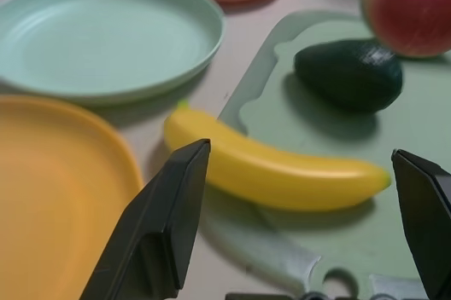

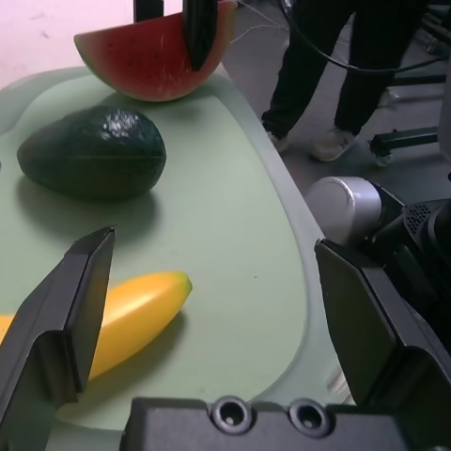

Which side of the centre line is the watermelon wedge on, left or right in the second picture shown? Left
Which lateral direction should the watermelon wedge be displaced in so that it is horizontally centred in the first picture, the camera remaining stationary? Left
